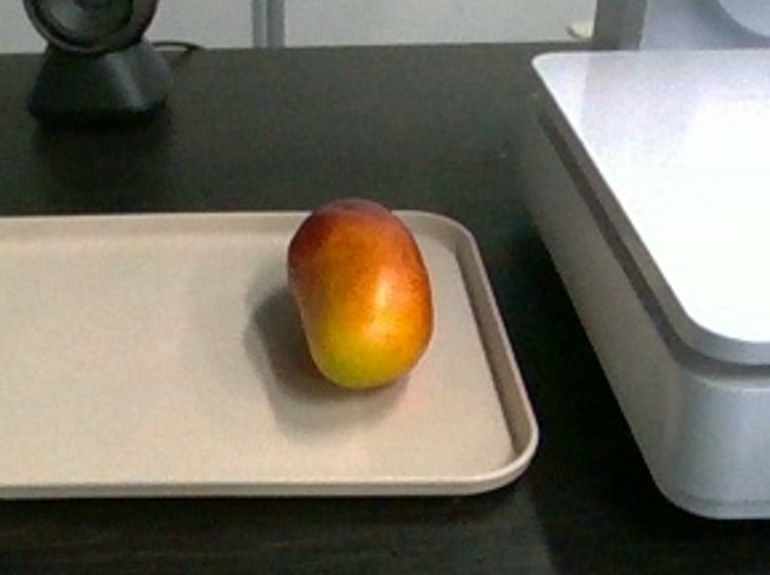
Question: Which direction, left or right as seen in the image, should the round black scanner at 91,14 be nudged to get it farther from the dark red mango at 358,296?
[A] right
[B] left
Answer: B

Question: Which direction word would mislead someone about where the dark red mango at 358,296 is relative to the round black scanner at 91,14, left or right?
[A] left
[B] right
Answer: A

